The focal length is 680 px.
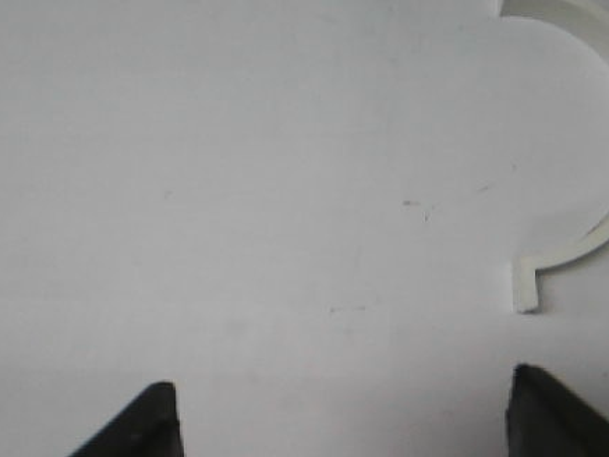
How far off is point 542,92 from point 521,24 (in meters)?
0.034

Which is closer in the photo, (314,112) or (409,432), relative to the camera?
(409,432)

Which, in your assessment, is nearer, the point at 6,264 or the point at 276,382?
the point at 276,382

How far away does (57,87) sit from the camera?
32.9 centimetres

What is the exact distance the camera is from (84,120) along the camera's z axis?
32.4cm

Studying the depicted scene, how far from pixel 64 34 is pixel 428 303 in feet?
0.692

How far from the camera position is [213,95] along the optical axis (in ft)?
1.047

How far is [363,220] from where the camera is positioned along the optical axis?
300mm

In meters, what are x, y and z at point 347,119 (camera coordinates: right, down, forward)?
(0.020, -0.049, 0.310)

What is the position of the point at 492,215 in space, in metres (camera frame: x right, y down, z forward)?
(0.081, -0.006, 0.293)

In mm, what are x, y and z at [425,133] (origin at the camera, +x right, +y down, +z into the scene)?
(54, -43, 304)

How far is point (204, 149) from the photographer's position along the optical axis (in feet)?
1.032

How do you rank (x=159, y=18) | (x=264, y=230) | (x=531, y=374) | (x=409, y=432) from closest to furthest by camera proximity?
(x=531, y=374), (x=409, y=432), (x=264, y=230), (x=159, y=18)

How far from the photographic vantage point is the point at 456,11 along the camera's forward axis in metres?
0.313

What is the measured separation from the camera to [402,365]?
0.286 meters

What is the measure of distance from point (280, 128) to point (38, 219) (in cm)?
11.7

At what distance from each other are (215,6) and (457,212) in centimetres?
14.9

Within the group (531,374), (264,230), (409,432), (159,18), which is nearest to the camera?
(531,374)

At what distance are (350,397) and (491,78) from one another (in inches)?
6.04

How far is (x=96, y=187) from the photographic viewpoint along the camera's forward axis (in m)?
0.317

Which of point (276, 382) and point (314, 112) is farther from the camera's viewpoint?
point (314, 112)

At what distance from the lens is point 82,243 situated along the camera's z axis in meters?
0.313

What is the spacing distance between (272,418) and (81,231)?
119 mm
